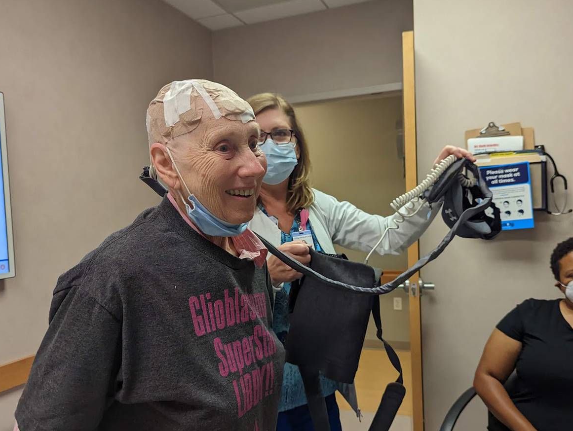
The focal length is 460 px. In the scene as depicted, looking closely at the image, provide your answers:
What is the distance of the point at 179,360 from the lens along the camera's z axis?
714mm

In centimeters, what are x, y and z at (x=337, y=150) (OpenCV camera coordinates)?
(53, -67, 478)

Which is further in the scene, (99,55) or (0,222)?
(99,55)

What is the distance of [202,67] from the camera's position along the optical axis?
11.2 feet

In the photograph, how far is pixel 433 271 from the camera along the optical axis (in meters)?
2.13

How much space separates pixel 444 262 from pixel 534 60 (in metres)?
0.95

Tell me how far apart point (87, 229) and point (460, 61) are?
6.56ft

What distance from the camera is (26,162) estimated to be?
207 cm

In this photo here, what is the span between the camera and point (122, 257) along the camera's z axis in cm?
71

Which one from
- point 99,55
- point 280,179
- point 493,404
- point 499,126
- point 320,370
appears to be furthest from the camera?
point 99,55

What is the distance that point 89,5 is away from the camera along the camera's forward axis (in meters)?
2.46

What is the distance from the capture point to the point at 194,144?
29.3 inches

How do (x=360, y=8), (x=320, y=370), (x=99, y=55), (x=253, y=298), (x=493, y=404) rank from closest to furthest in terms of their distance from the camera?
(x=253, y=298)
(x=320, y=370)
(x=493, y=404)
(x=99, y=55)
(x=360, y=8)

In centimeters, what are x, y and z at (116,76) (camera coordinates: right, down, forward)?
(-96, -78, 263)

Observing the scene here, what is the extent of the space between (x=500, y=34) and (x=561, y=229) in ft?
2.92

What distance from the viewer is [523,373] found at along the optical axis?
5.44 feet

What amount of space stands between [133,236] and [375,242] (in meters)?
0.90

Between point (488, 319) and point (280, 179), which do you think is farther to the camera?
point (488, 319)

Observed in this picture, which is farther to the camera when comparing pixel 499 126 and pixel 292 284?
pixel 499 126

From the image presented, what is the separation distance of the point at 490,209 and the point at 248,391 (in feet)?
4.38

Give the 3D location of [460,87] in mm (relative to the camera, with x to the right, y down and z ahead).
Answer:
(786, -580, 2086)

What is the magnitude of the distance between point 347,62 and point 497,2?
1248mm

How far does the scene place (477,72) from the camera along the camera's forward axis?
206cm
